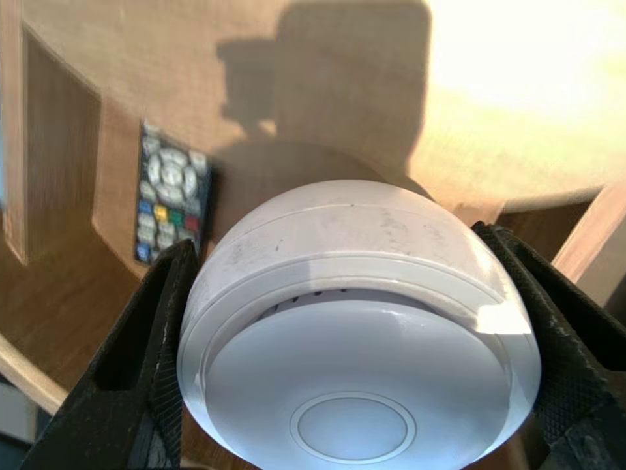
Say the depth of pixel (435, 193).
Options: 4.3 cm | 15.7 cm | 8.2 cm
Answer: 15.7 cm
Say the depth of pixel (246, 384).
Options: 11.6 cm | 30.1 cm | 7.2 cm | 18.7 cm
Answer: 7.2 cm
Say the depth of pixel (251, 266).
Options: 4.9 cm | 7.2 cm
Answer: 7.2 cm
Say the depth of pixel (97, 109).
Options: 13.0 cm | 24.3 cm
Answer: 24.3 cm
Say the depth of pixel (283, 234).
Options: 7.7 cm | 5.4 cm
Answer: 7.7 cm
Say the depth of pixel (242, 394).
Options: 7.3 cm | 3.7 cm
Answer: 7.3 cm
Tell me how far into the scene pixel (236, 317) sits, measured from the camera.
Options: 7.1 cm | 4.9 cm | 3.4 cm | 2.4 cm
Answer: 7.1 cm
